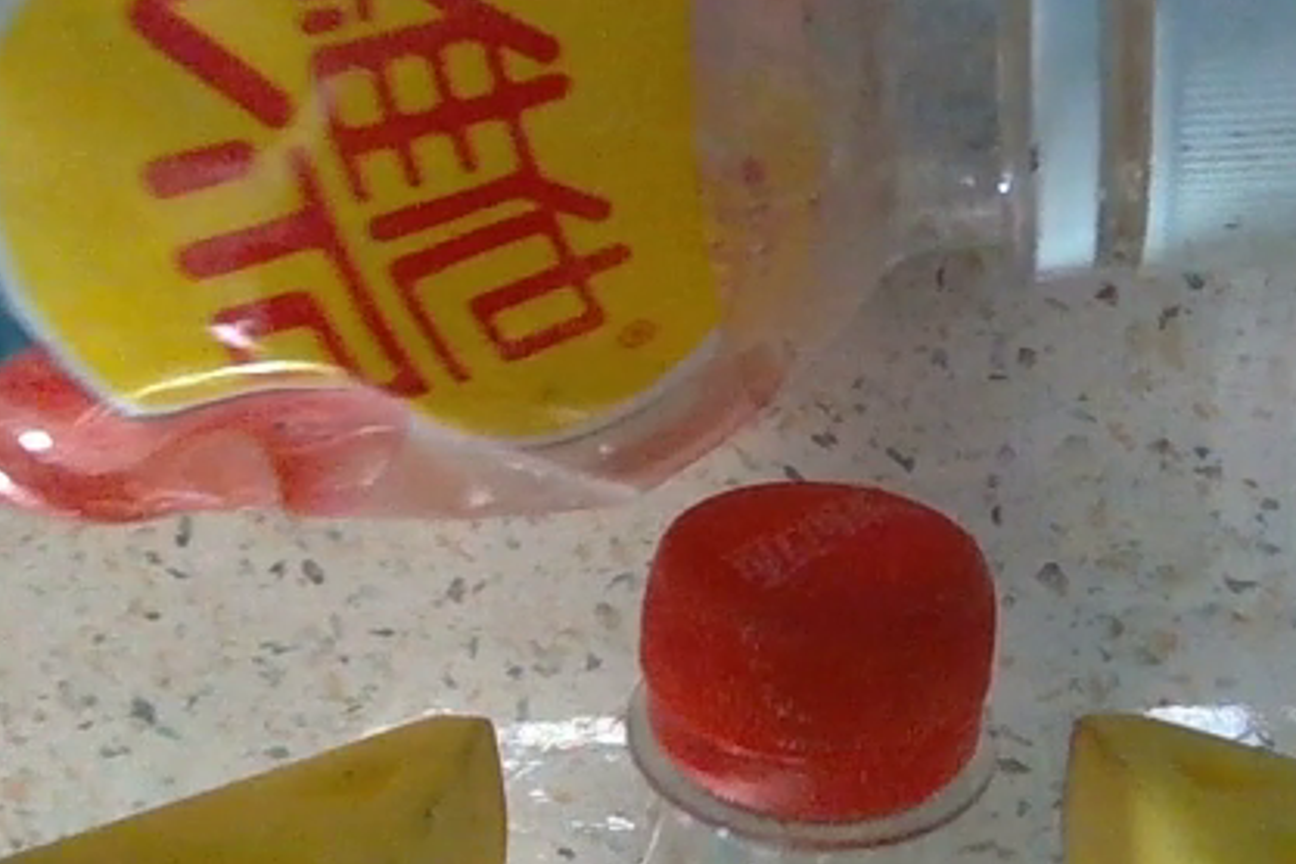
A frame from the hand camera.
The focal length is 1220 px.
> Give me the range from the camera to the red cap at pixel column 815, row 620. Give it in centimeters. Leave out the unit.
9.4
> Looking at the red cap at pixel column 815, row 620, how wide is it in centimeters? Leave out the unit.
2.9
